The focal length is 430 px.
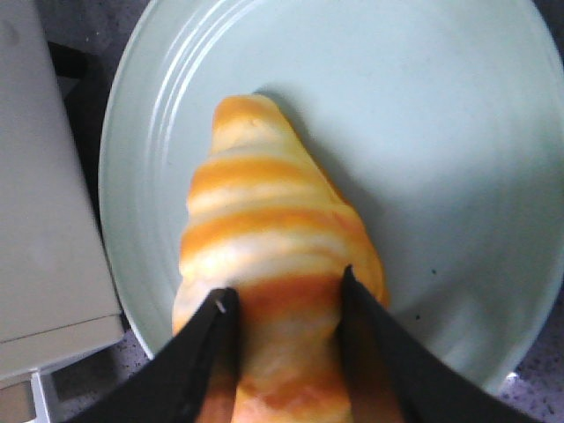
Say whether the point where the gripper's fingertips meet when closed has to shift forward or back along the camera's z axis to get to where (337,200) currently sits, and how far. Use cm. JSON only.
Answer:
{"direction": "forward", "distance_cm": 1.9}

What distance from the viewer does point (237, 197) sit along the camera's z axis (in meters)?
0.126

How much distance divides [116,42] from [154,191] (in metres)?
0.102

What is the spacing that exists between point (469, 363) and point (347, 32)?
121mm

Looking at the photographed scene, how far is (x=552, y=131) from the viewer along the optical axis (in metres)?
0.112

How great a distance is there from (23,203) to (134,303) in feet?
0.213

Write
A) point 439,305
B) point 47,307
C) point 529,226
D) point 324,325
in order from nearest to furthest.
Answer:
point 324,325
point 529,226
point 439,305
point 47,307

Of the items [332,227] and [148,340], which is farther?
[148,340]

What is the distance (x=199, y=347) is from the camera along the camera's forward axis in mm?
79

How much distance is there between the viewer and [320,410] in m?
0.079

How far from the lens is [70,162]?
215 mm

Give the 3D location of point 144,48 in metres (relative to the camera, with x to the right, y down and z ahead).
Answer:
(-0.062, -0.070, 0.202)

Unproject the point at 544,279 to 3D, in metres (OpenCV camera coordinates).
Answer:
(0.069, 0.020, 0.113)

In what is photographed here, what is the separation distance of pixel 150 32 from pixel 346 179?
4.48 inches

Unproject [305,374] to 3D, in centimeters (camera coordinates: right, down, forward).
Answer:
(0.6, 4.0, 10.1)

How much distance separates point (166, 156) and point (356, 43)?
10.6 centimetres

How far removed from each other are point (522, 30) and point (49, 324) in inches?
7.58

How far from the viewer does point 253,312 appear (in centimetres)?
9.7

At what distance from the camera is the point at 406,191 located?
15.2 cm

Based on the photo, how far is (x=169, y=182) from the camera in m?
0.215

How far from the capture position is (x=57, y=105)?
0.224 metres

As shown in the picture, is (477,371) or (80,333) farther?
(80,333)

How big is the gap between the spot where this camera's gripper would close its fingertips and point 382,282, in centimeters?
3.6

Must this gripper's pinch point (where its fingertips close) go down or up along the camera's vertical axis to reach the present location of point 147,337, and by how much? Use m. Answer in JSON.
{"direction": "down", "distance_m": 0.029}

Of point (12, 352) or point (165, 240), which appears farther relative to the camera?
point (165, 240)

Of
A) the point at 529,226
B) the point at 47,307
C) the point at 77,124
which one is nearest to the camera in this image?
the point at 529,226

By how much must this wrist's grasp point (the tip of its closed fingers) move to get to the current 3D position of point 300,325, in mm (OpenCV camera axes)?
(2, -3, -14)
